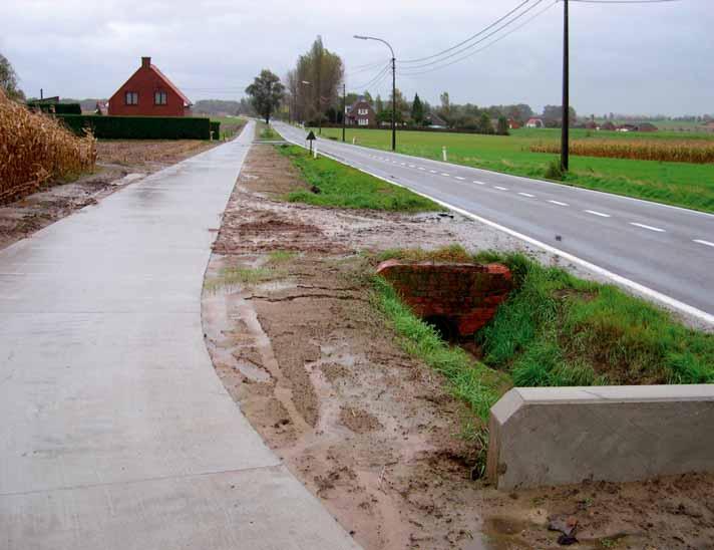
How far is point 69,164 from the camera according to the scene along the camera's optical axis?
2058cm

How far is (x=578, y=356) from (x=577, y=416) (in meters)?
3.03

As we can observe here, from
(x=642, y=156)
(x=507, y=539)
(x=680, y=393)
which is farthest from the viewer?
(x=642, y=156)

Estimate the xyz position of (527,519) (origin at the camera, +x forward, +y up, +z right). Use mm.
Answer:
(3670, -1184, 829)

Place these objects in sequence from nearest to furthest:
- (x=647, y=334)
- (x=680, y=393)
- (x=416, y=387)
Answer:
(x=680, y=393) → (x=416, y=387) → (x=647, y=334)

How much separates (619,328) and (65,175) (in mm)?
17181

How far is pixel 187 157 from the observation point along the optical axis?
117 ft

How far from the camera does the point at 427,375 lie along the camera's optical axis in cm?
566

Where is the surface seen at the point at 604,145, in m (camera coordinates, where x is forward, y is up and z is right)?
(50.06, 8.59, 16.35)

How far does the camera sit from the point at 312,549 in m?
3.18

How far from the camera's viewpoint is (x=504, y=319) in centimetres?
888

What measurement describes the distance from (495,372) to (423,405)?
276cm

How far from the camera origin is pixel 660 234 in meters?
12.9

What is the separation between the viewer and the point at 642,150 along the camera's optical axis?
46312 millimetres

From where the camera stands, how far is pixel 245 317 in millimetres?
6805

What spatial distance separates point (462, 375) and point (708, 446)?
2268mm

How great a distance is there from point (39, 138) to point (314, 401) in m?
14.3

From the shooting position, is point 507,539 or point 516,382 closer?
point 507,539

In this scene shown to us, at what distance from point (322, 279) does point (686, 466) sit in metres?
4.94

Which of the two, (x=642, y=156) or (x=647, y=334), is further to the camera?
(x=642, y=156)

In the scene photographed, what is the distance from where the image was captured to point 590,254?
35.8ft

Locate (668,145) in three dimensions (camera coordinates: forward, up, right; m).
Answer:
(46.16, 7.92, 18.98)

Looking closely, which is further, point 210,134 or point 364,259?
point 210,134
